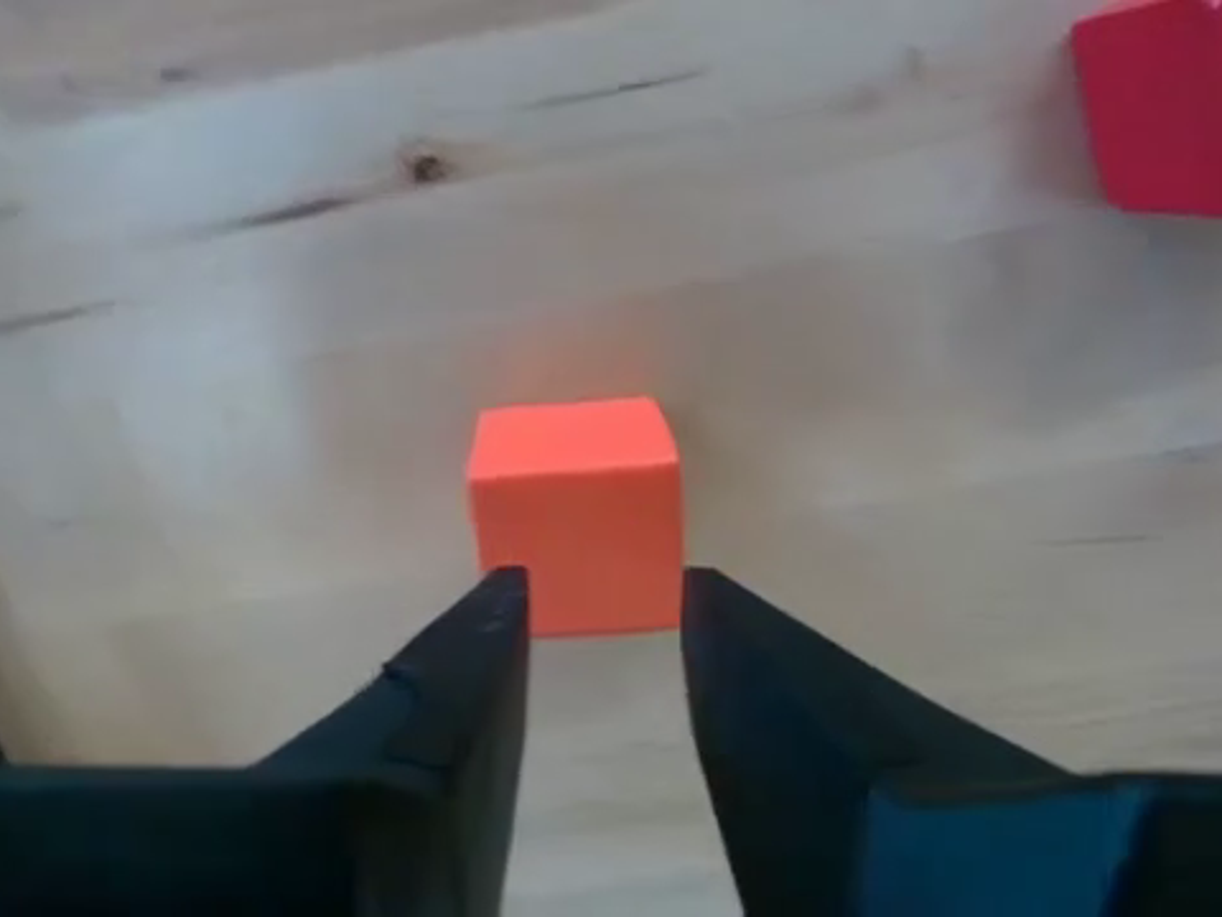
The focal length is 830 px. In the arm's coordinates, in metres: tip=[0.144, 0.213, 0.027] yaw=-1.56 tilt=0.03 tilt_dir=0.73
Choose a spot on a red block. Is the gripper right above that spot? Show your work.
Red block: pixel (1213, 75)
Where the gripper would land: (615, 582)
Error right in the image ≈ 0.072 m
Error up in the image ≈ 0.066 m
Image right, in the arm's axes = (cos(yaw), sin(yaw)) = (cos(-1.56), sin(-1.56)) = (0.011, -1.000)
Image up, in the arm's axes = (-sin(yaw), cos(yaw)) = (1.000, 0.011)
Move = error right · image right + error up · image up = 0.072 · (0.011, -1.000) + 0.066 · (1.000, 0.011) = (0.067, -0.071) m
Target = tip + move = (0.144, 0.213) + (0.067, -0.071) = (0.211, 0.142) m
Length of the move = √(0.067² + (-0.071)²) = 0.098 m
Lined up (within 0.02 m)? 0.098 ≥ 0.02, so no
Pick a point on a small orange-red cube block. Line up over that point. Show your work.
Small orange-red cube block: pixel (574, 462)
Where the gripper would land: (615, 582)
Error right in the image ≈ -0.006 m
Error up in the image ≈ 0.016 m
Image right, in the arm's axes = (cos(yaw), sin(yaw)) = (cos(-1.56), sin(-1.56)) = (0.011, -1.000)
Image up, in the arm's axes = (-sin(yaw), cos(yaw)) = (1.000, 0.011)
Move = error right · image right + error up · image up = -0.006 · (0.011, -1.000) + 0.016 · (1.000, 0.011) = (0.016, 0.006) m
Target = tip + move = (0.144, 0.213) + (0.016, 0.006) = (0.160, 0.219) m
Length of the move = √(0.016² + 0.006²) = 0.017 m
Already lined up (within 0.02 m)? 0.017 < 0.02, so yes
